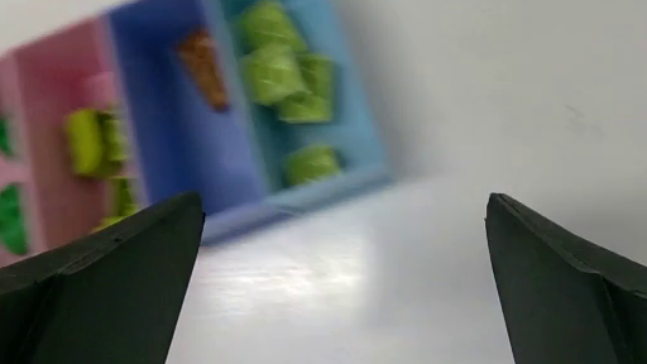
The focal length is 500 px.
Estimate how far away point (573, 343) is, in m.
0.09
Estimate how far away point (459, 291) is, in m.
0.33
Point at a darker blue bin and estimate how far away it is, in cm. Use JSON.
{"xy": [154, 84], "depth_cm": 35.2}
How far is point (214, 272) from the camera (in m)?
0.36
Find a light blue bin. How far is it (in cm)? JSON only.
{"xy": [348, 70], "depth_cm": 37.2}
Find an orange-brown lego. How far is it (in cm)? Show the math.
Pixel: (205, 68)
Edges: (188, 35), (226, 109)
Size in pixels = sqrt((226 - 188)**2 + (109 - 35)**2) = 83 px
True size ~ 6.3 cm
Distance from the camera = focal length * true size / size in pixels = 500 * 6.3 / 83 = 38.0 cm
